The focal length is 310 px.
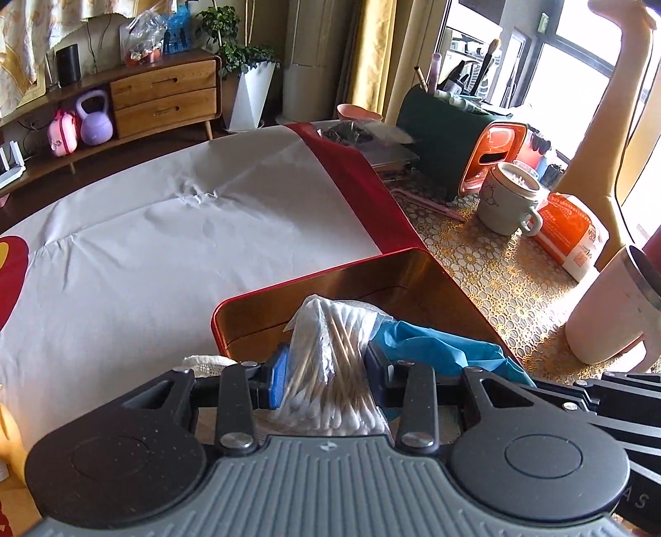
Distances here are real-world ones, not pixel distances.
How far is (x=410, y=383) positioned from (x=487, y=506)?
4.9 centimetres

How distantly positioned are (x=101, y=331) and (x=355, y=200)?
286 millimetres

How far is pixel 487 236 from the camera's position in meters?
0.38

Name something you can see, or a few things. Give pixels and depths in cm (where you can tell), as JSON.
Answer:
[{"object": "open red tin", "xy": [318, 284], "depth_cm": 22.3}, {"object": "blue cloth", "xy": [437, 351], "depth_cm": 12.5}, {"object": "grey mug", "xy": [508, 199], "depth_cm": 33.9}, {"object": "red band", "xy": [364, 182]}, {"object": "white sheet", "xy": [165, 230], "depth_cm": 30.1}, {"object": "orange packet", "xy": [575, 230], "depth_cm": 34.0}]

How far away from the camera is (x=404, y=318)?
269 mm

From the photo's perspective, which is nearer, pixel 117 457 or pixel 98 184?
pixel 117 457

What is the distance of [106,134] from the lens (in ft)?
3.30

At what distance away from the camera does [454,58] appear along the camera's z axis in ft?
4.21

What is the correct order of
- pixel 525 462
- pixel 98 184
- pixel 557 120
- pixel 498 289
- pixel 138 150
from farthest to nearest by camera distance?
1. pixel 557 120
2. pixel 138 150
3. pixel 98 184
4. pixel 498 289
5. pixel 525 462

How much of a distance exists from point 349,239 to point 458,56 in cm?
165.4

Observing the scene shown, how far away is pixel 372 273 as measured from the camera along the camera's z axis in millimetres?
245

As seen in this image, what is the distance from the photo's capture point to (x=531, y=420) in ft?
0.17

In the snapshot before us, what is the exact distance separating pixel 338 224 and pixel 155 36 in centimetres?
137.3

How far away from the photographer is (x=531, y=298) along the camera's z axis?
31.3 cm

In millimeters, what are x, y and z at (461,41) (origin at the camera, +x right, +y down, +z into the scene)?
(730, -1264, 1208)

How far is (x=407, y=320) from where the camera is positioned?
0.879 ft

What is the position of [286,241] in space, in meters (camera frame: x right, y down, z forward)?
(-0.042, -0.034, 0.316)

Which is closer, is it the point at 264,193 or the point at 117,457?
the point at 117,457
